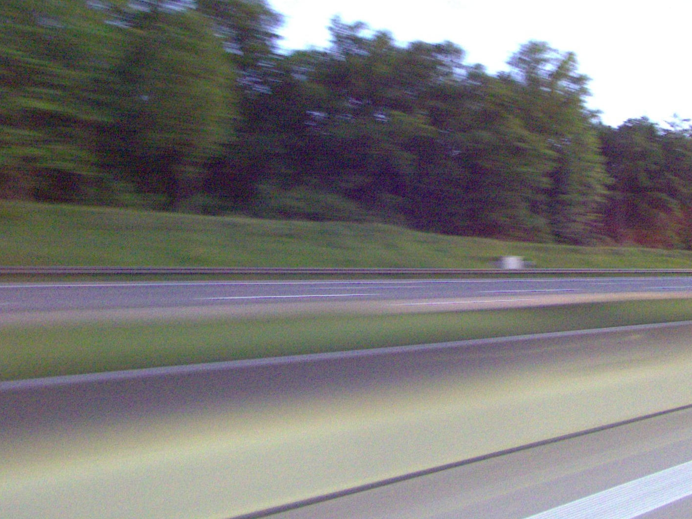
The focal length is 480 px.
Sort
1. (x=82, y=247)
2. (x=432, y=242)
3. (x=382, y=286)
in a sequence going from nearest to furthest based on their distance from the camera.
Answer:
(x=382, y=286)
(x=82, y=247)
(x=432, y=242)

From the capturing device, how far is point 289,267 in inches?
1139

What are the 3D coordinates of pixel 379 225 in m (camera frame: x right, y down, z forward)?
(2.75, -2.60, 38.63)

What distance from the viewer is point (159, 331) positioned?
4345 millimetres

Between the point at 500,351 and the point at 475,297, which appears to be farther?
the point at 475,297

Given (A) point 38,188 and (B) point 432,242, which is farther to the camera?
(A) point 38,188

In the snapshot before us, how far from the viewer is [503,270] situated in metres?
35.7

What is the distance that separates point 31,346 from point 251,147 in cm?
4161

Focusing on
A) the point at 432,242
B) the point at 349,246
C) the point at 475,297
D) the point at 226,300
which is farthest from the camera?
the point at 432,242

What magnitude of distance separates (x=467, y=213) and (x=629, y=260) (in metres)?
18.0

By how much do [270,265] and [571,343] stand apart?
26.2 m

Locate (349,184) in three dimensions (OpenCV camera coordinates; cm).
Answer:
(36, -644, 4304)

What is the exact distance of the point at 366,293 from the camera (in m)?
20.0

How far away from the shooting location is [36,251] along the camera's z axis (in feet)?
84.4

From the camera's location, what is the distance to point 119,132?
144ft

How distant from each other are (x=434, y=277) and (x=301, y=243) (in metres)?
9.46

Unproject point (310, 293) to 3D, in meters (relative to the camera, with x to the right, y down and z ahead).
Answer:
(-1.37, 1.29, 19.61)

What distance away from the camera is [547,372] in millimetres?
4066

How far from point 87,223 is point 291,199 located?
1637cm

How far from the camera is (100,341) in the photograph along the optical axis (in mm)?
3830

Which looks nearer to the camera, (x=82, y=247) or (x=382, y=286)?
(x=382, y=286)

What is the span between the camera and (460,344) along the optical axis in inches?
151

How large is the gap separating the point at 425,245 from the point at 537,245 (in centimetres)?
1417
